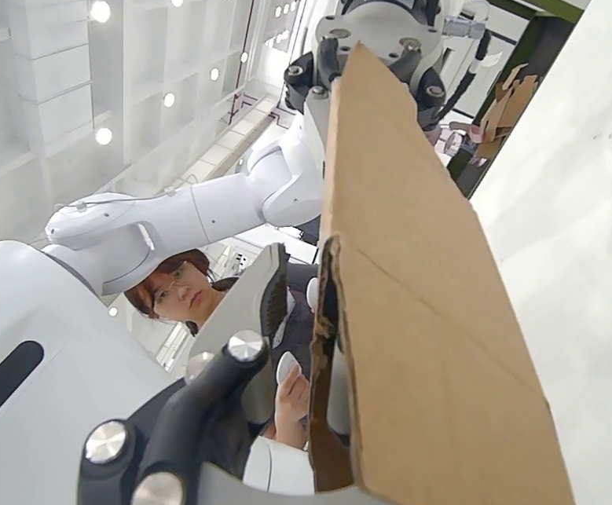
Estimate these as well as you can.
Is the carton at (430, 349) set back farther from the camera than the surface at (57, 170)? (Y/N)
N
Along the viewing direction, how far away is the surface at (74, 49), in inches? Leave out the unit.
167.5
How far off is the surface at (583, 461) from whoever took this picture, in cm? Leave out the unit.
26.4
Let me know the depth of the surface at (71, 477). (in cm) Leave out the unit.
31.3
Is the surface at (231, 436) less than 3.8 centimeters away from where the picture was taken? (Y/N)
N
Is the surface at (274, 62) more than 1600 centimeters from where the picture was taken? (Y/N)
N
